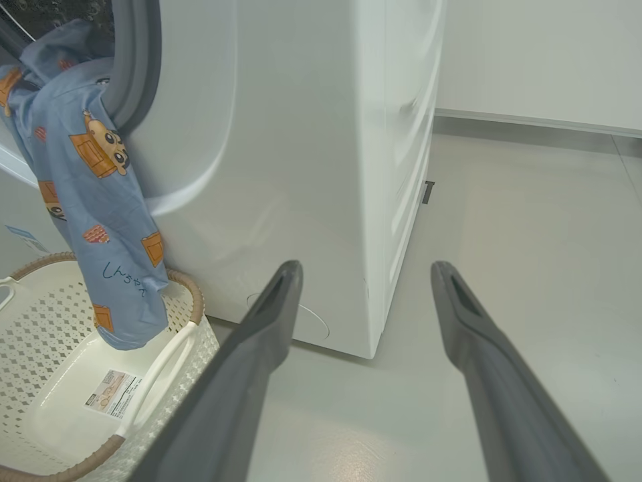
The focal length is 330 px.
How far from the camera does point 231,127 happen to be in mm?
236

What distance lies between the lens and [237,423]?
0.062 metres

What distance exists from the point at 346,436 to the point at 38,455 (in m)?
0.361

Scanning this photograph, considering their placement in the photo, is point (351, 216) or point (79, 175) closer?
point (351, 216)

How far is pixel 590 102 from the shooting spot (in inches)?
27.26

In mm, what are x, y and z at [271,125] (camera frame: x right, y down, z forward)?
(-32, -75, 224)

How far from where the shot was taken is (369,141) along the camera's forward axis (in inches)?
8.72

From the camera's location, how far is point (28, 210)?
0.451 m

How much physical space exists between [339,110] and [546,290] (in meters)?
0.488

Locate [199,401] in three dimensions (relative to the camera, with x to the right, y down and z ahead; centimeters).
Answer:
(-2.4, 3.1, 6.3)

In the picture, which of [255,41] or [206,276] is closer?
[255,41]

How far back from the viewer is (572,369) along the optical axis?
39.5cm

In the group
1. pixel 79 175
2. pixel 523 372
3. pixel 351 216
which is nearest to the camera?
pixel 523 372

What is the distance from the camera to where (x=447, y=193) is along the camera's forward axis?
28.76 inches

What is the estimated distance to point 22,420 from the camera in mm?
428

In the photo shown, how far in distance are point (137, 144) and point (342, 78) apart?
216 millimetres

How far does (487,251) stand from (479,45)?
47.3 cm

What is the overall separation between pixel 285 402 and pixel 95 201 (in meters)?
0.315

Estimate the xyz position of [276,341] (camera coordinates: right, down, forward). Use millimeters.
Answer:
(-11, 25, 82)

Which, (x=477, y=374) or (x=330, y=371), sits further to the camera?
(x=330, y=371)

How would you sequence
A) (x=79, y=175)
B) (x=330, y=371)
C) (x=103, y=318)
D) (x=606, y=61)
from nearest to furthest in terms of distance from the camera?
1. (x=79, y=175)
2. (x=103, y=318)
3. (x=330, y=371)
4. (x=606, y=61)

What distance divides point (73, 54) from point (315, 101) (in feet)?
0.949

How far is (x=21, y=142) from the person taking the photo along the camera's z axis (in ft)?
1.104
